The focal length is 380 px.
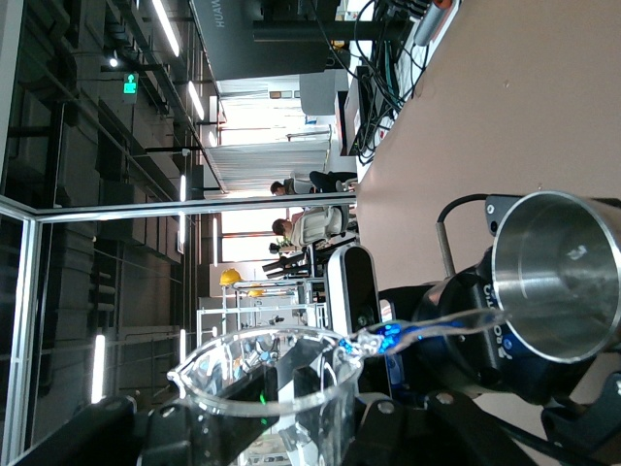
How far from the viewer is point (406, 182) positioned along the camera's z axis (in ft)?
2.770

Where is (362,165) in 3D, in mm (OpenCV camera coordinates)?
(170, -237, 1291)

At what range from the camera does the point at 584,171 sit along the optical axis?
0.344 metres

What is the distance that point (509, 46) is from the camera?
442mm

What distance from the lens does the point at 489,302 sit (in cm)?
20.1

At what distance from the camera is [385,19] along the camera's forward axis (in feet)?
2.566

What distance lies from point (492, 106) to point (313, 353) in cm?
46.6

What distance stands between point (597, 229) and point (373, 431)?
13.3 cm

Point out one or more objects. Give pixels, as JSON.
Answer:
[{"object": "clear tumbler", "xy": [267, 393]}]

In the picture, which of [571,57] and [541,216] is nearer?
[541,216]

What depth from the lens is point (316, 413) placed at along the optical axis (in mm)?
106

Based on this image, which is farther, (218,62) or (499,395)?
(218,62)

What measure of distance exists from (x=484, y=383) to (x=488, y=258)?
0.234 ft

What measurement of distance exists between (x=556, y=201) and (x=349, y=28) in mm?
769

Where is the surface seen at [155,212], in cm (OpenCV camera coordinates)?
(-54.7, -7.8, 130.5)

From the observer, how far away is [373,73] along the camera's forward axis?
0.916m

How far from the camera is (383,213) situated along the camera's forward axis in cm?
104.6

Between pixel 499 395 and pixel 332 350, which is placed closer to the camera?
pixel 332 350
